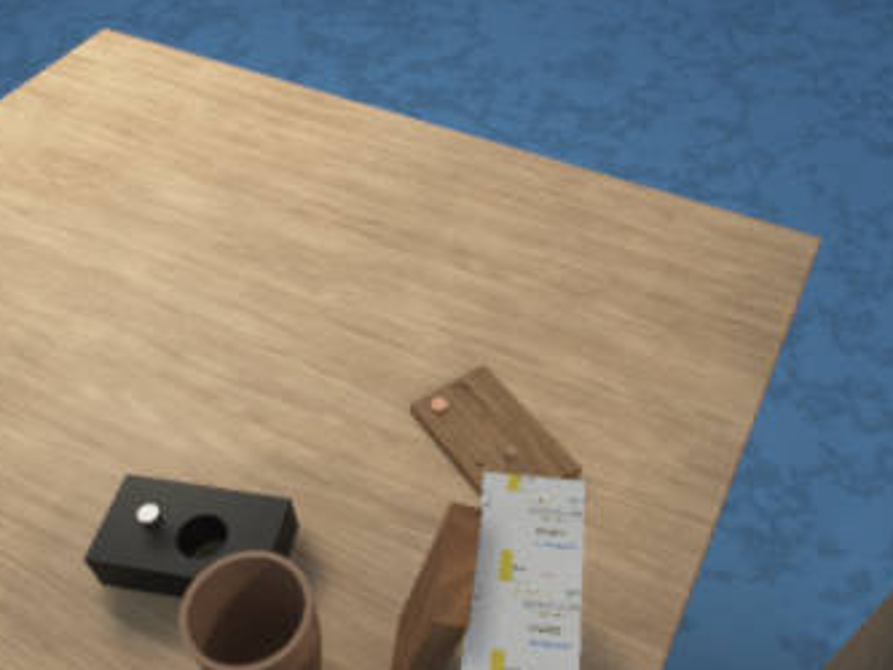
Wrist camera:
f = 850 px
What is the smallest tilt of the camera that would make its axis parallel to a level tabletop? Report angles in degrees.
About 47 deg
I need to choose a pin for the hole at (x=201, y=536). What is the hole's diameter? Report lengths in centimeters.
About 3.8 cm
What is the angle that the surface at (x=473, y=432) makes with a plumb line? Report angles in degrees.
About 89 deg
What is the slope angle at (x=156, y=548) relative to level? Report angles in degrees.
About 0 deg
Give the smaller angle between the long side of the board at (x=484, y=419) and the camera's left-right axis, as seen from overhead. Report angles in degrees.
About 56 deg
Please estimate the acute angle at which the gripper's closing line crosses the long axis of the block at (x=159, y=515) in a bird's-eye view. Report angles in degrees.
About 10 deg
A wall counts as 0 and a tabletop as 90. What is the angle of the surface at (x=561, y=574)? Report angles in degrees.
About 90 deg
